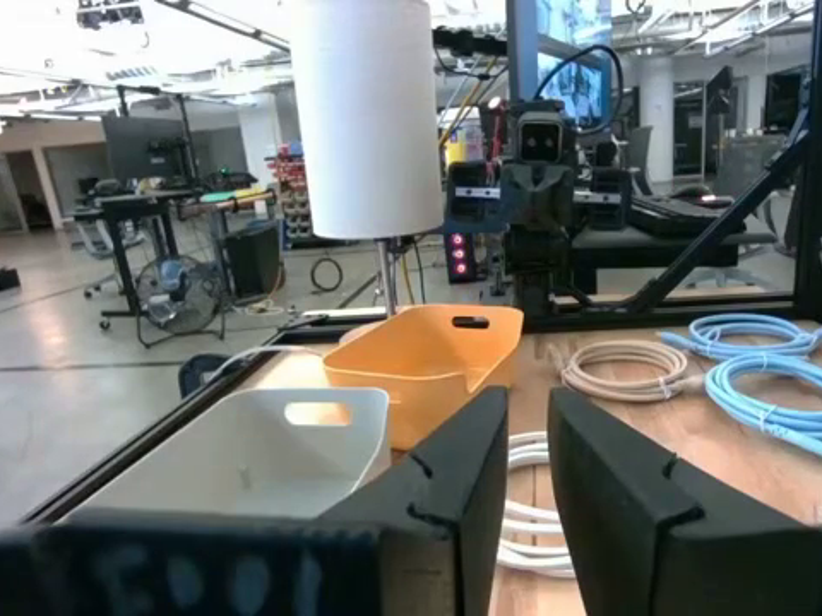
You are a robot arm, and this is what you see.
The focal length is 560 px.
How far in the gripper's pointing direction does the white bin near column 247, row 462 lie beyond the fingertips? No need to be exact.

Something like 250 mm.

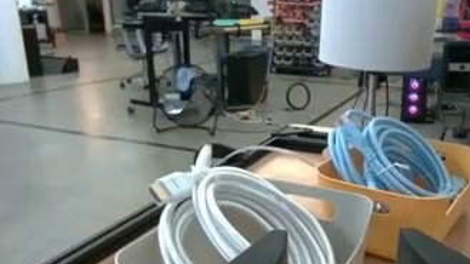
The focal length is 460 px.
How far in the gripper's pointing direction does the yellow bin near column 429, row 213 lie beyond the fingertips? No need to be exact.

Something like 276 mm.

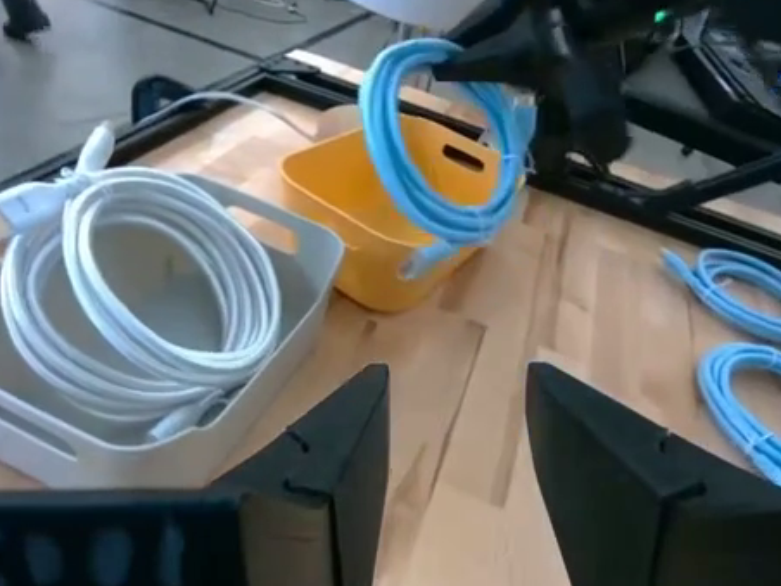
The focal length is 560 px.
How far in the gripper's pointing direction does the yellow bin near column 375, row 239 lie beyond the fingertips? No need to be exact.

Something like 282 mm.

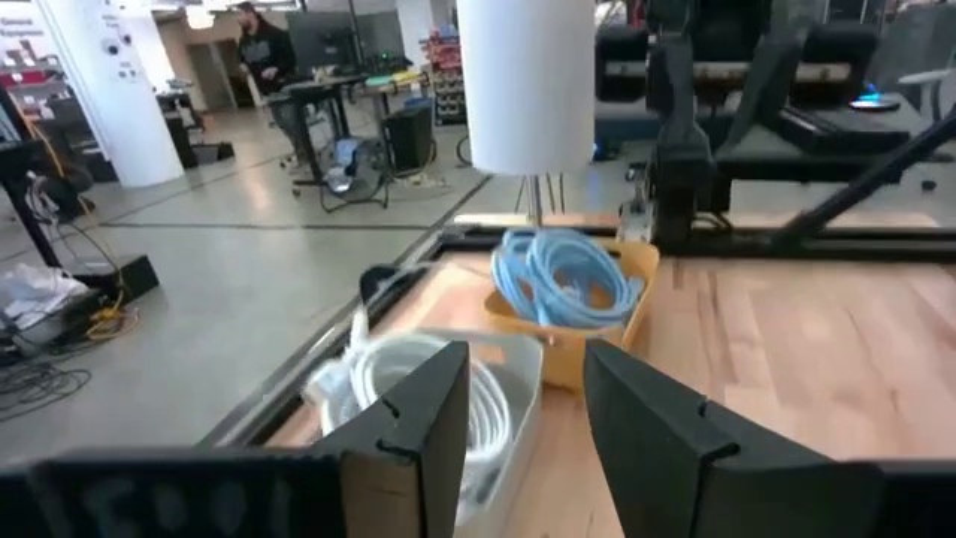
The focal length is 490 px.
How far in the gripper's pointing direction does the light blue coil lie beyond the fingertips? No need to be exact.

Something like 399 mm.

